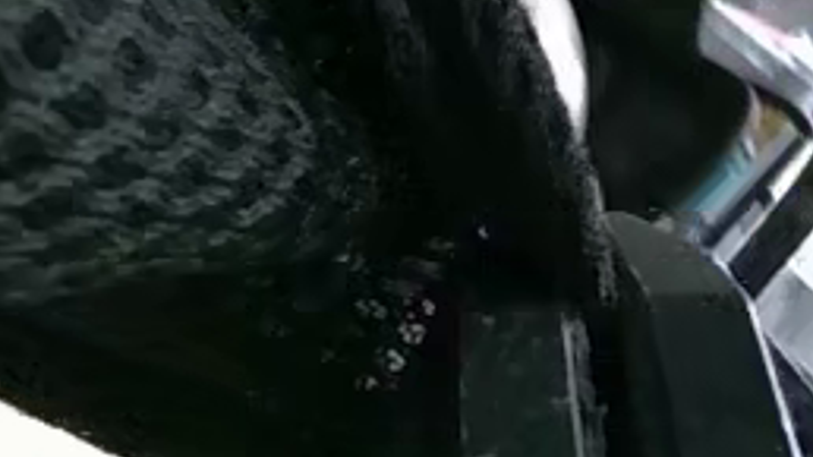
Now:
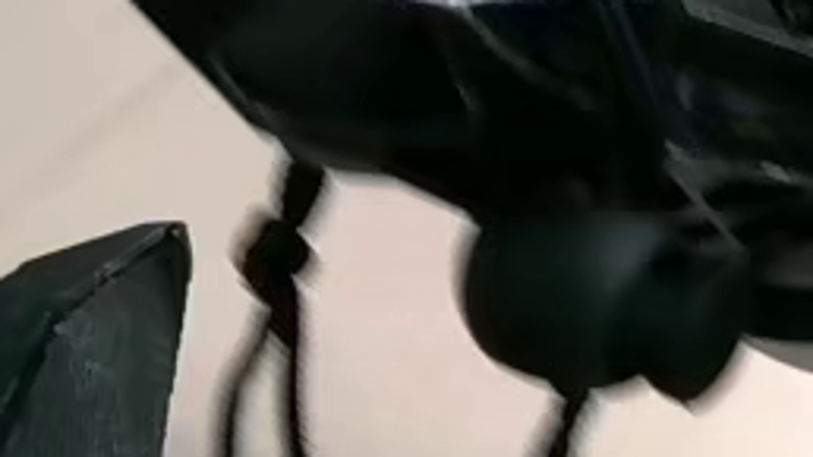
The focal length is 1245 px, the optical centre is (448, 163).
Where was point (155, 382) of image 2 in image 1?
on the gripper
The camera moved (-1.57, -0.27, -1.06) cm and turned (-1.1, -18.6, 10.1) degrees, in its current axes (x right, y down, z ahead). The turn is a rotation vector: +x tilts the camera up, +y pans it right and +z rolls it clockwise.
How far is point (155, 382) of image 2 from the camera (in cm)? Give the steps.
Match in image 1: it moves with the camera, so can't triangulate
Depth ≈ 9.3 cm
